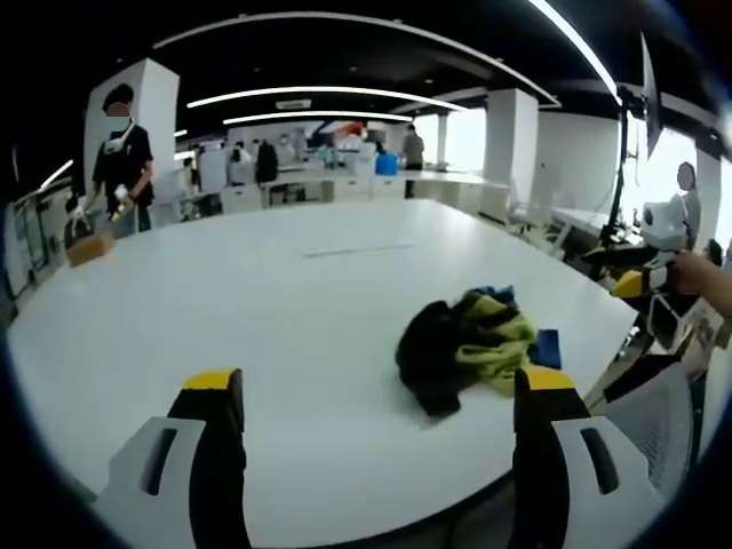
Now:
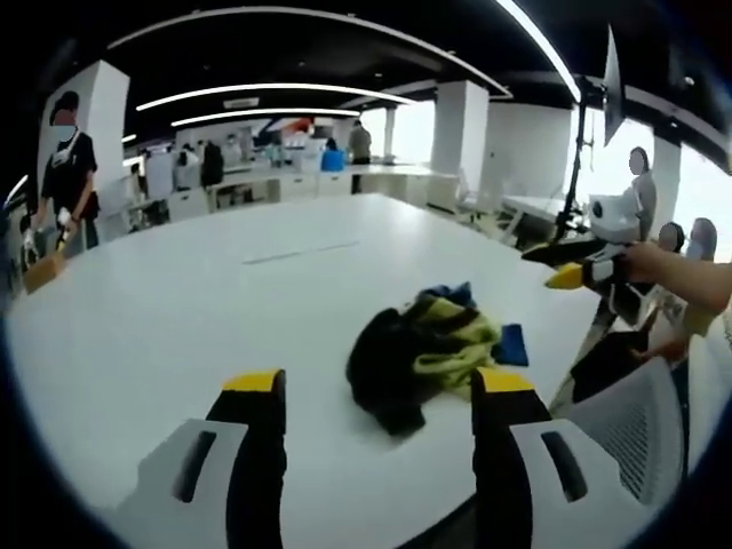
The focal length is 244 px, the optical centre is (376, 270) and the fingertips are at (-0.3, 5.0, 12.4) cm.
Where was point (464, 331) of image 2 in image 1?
[505, 327]
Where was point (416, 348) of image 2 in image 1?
[460, 339]
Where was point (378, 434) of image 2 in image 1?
[417, 414]
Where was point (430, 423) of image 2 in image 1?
[465, 409]
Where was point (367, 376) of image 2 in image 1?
[415, 361]
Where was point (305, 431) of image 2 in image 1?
[350, 407]
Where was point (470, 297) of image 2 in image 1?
[512, 299]
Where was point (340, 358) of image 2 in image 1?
[390, 342]
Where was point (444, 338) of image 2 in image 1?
[486, 332]
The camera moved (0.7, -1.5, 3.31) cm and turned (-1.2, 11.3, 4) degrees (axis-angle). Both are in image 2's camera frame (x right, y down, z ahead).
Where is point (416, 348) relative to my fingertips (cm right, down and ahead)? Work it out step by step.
In image 1: (460, 339)
Lens distortion: small
Without the rotation = (460, 339) rotated by (1.2, -11.3, -4) degrees = (413, 326)
Shift in y = 326 − 348 = -22 px
Pixels from centre = 326 − 270 = 56 px
Depth = (focal length × move down − pixels from centre × move ahead) / shift = (244 × (-1.5) − 56 × 3.31) / (-22) = (-366 − 185.36) / (-22) = -551.36 / (-22) = 25.1 cm
Right of the camera ≈ 4.4 cm
Down from the camera ≈ 8.3 cm
Offset = (right, down, depth) − fingertips = (4.4, 8.3, 25.1) − (-0.3, 5.0, 12.4) = (4.7, 3.3, 12.7) cm
Between the fingers? no
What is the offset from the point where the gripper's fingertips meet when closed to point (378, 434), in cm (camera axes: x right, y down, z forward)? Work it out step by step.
In image 1: (417, 414)
Lens distortion: too large to triangulate
Depth ≈ 20.9 cm
Right of the camera ≈ 0.2 cm
Down from the camera ≈ 16.7 cm
Offset = (right, down, depth) − fingertips = (0.2, 16.7, 20.9) − (-0.3, 5.0, 12.4) = (0.5, 11.7, 8.5) cm
Between the fingers? no
